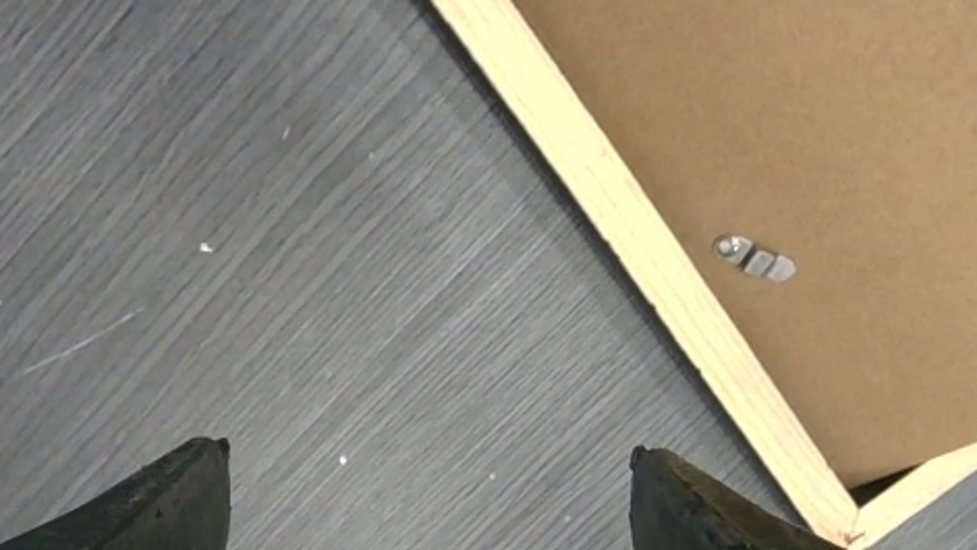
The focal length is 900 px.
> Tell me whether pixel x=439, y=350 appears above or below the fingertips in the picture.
above
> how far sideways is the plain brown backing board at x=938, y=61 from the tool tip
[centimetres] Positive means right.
13.0
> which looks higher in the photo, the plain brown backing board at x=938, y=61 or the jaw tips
the plain brown backing board at x=938, y=61
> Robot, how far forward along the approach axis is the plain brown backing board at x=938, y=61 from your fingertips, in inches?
4.8
